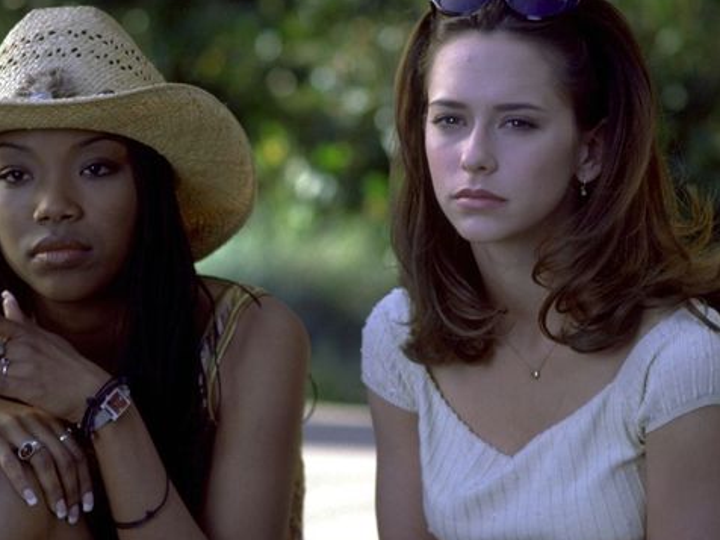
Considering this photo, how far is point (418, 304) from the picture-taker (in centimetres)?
622

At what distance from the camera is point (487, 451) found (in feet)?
19.5

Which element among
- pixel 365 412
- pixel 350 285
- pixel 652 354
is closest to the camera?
pixel 652 354

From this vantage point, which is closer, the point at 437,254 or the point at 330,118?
the point at 437,254

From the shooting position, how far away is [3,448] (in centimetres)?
579

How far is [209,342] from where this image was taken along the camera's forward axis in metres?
6.42

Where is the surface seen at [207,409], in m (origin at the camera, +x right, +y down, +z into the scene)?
(-0.26, 0.24, 6.34)

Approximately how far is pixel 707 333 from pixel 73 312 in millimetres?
1425

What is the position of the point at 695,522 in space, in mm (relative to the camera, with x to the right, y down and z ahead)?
(490, 369, 5454)

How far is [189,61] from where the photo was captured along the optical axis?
23.4 metres

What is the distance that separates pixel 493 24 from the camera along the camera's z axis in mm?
5838

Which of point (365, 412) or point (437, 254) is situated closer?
point (437, 254)

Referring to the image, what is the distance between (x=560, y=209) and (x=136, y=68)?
96 cm

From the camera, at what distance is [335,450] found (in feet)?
44.8

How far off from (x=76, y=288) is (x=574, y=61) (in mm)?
1003

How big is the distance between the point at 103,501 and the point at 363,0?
49.1ft

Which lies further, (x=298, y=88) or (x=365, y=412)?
(x=298, y=88)

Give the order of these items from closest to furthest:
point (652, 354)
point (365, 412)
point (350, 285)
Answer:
point (652, 354), point (365, 412), point (350, 285)

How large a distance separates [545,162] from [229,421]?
2.81ft

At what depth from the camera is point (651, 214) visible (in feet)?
19.2

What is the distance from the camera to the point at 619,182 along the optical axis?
5.77 metres

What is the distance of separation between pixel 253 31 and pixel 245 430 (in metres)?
16.3

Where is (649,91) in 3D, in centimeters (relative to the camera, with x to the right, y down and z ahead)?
(45, -28, 584)
